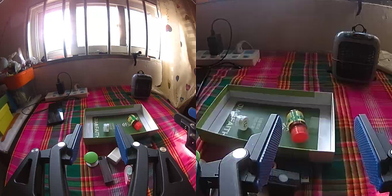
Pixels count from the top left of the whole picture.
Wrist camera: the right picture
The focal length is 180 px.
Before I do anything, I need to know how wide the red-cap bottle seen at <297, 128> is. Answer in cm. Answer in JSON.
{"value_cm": 3.5}
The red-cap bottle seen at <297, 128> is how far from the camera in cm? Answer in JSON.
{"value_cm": 28.6}
